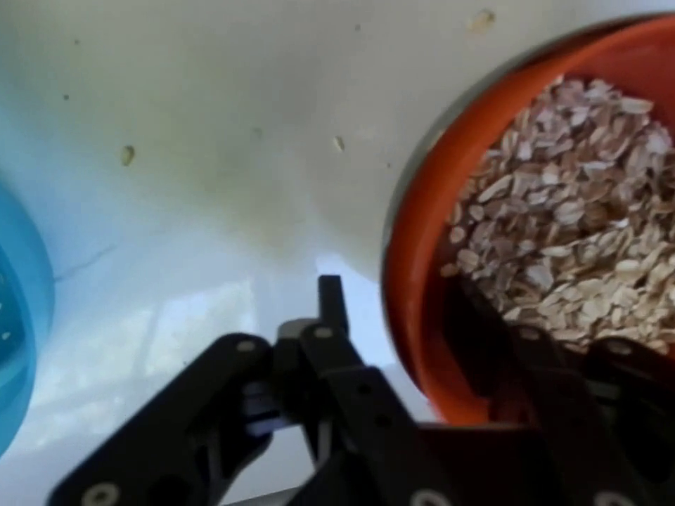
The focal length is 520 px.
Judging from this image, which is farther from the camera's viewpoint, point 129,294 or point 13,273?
point 129,294

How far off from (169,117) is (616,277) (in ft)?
0.51

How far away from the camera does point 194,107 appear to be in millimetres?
166

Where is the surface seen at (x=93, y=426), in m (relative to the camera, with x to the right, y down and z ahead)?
(-0.096, 0.069, 0.197)

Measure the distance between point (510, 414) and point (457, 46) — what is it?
12.0cm

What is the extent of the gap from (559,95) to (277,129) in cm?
8.7

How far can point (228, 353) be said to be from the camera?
0.11m

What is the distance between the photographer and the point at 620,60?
15.0 cm

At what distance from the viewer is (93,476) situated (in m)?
0.08

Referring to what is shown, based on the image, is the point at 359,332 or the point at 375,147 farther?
the point at 359,332

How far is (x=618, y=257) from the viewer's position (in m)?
0.18

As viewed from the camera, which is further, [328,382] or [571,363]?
[571,363]

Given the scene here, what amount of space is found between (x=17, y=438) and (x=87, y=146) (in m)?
0.12

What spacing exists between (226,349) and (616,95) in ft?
0.44

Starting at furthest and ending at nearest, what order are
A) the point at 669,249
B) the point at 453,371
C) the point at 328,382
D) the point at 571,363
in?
the point at 669,249, the point at 453,371, the point at 571,363, the point at 328,382

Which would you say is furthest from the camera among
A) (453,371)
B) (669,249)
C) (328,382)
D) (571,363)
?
(669,249)

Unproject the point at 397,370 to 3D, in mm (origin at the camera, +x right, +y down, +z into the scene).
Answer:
(24, 48, 214)

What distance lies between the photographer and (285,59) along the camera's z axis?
167 millimetres

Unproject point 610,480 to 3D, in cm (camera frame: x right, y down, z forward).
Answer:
(3.8, 3.2, 7.6)

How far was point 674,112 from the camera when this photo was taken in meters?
0.16

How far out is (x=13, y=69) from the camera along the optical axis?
15.3 centimetres

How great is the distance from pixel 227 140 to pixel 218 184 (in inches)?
0.61

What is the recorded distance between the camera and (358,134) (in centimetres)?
17.9
